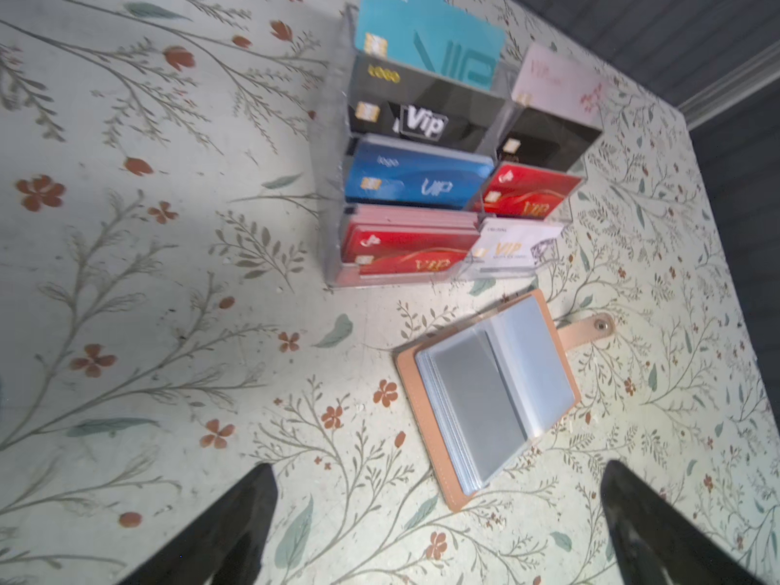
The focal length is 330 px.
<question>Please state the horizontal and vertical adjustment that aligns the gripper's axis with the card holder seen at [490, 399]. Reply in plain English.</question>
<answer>The alignment correction needed for the card holder seen at [490, 399] in the tool frame is 4.2 centimetres to the right and 8.7 centimetres down.</answer>
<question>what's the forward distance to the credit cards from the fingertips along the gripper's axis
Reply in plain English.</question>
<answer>In the pointing direction, the distance still to close between the jaws and the credit cards is 14.2 centimetres.</answer>
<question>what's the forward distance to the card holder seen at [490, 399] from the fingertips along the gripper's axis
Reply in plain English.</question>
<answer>In the pointing direction, the distance still to close between the jaws and the card holder is 12.2 centimetres.</answer>
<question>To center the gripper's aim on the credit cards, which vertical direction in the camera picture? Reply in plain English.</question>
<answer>In the camera picture, the vertical way to aim at the credit cards is up.</answer>
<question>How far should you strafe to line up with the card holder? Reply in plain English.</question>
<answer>The arm's lateral step to align the jaws with the card holder is 4.2 centimetres to the right.</answer>
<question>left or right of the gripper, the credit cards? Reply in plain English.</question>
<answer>To bring the tool in line with the credit cards, nudge it left.</answer>
